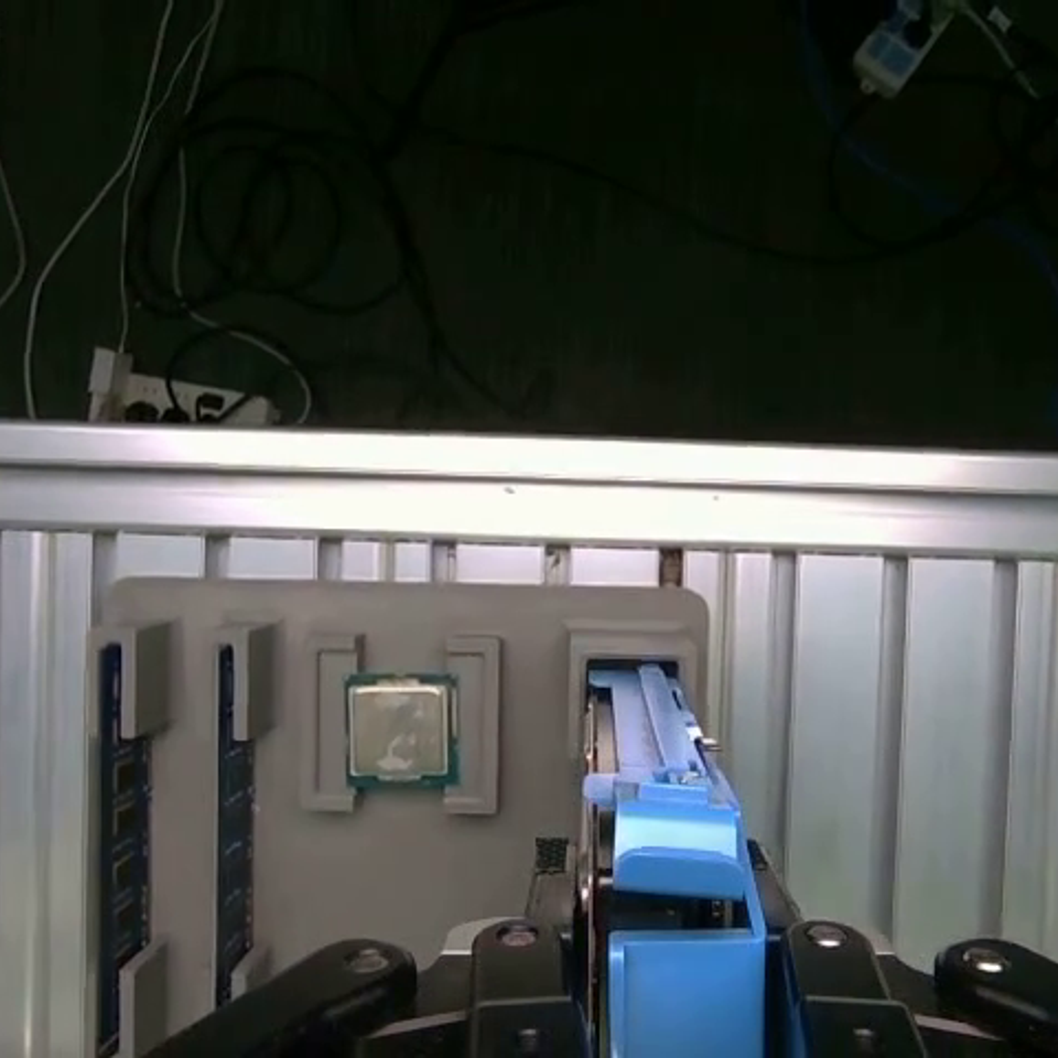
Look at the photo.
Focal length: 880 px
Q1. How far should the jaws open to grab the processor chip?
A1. 3.6 centimeters

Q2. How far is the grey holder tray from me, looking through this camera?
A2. 29.6 centimeters

